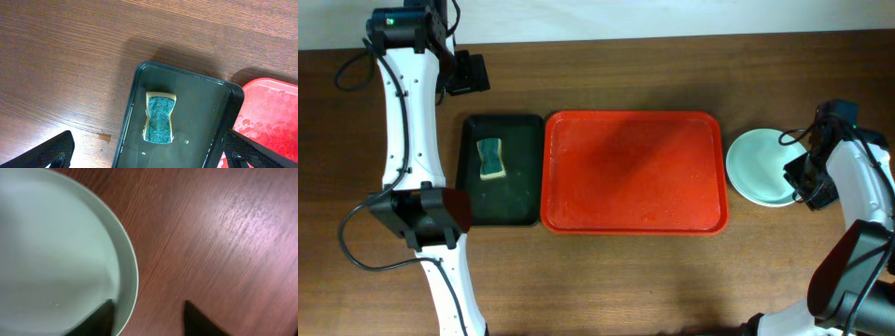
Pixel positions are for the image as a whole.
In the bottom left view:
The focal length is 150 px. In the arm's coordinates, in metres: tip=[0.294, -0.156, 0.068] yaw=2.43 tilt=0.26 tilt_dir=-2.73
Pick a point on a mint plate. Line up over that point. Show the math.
Mint plate: at (51, 256)
Spot straight below the gripper: (140, 269)
Error right in the picture ≈ -0.092 m
Error up in the picture ≈ 0.017 m
Picture right, in the arm's axes = (cos(yaw), sin(yaw)) = (cos(2.43), sin(2.43)) = (-0.757, 0.653)
Picture up, in the arm's axes = (-sin(yaw), cos(yaw)) = (-0.653, -0.757)
Move = error right × picture right + error up × picture up = -0.092 × (-0.757, 0.653) + 0.017 × (-0.653, -0.757) = (0.059, -0.073) m
Target = tip + move = (0.294, -0.156) + (0.059, -0.073) = (0.353, -0.229) m
Distance to move = √(0.059² + (-0.073)²) = 0.094 m
Already lined up (within 0.02 m)? 0.094 ≥ 0.02, so no
